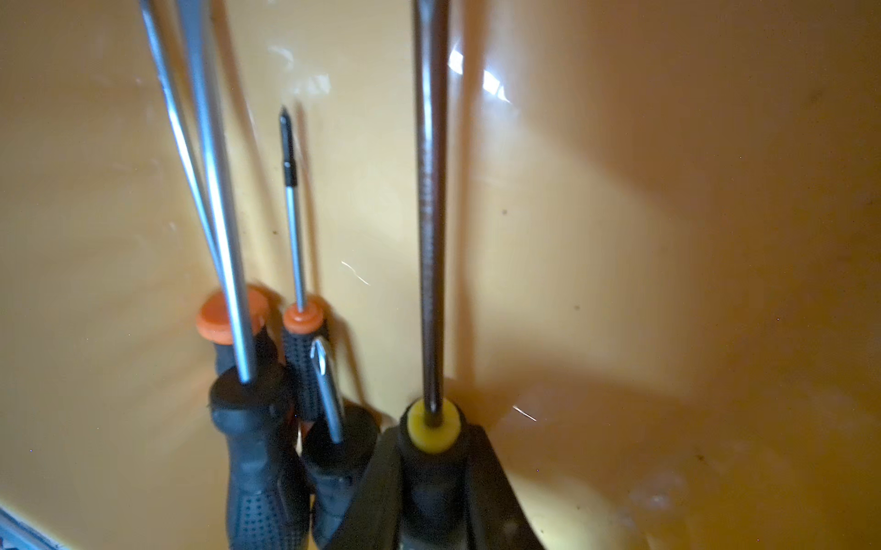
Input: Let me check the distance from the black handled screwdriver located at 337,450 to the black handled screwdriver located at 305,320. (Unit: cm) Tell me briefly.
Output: About 4.4 centimeters, straight-line.
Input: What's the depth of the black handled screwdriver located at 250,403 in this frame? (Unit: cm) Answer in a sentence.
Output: It's 8.6 centimeters away.
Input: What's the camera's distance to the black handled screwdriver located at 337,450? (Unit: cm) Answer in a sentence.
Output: Its depth is about 10.3 centimeters.
